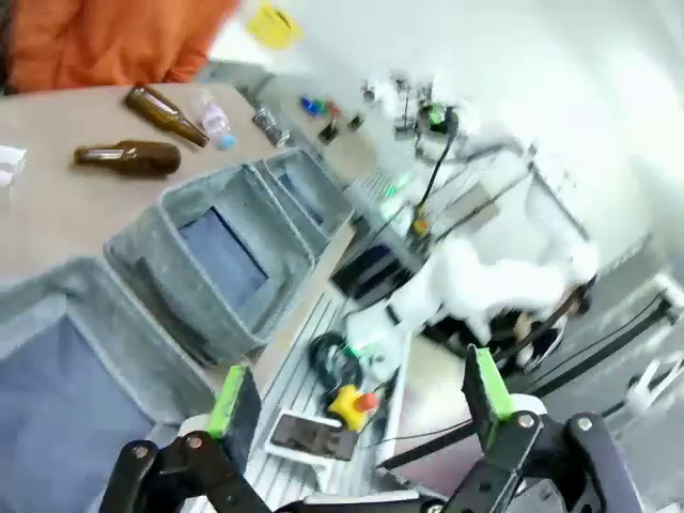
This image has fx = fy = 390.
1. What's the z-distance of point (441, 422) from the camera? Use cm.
~97.4 cm
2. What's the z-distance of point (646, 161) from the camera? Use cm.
~244.3 cm
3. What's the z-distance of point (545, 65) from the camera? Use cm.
~272.9 cm
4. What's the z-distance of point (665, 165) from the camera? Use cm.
~215.5 cm
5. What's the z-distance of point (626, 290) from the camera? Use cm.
~323.6 cm
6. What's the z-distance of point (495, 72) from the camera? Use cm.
~288.0 cm
